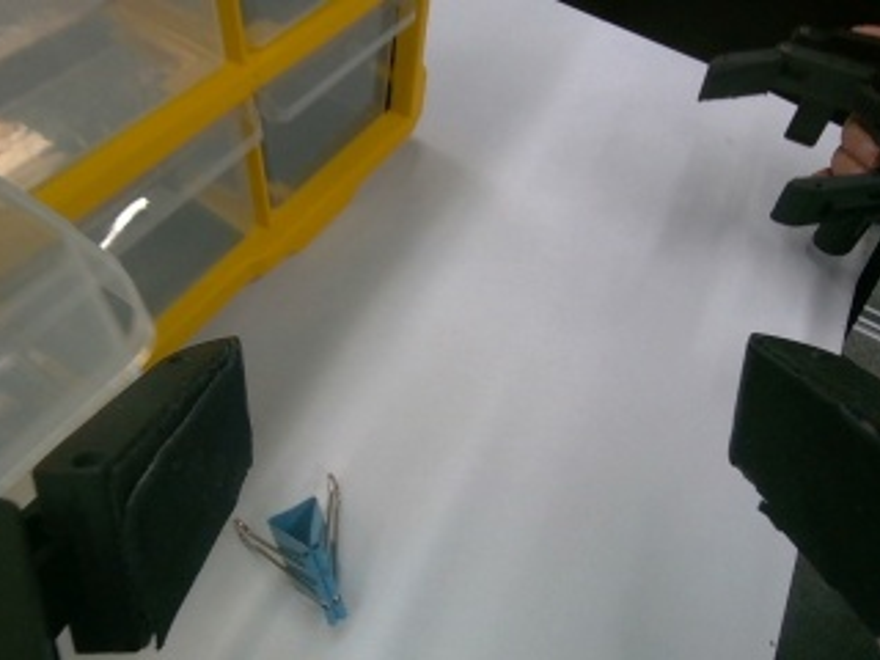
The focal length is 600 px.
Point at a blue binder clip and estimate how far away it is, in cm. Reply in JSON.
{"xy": [303, 554], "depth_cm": 21.5}
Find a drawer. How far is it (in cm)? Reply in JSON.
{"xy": [174, 235], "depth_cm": 25.5}
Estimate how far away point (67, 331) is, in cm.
8.4
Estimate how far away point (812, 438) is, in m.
0.076
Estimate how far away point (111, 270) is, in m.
0.086
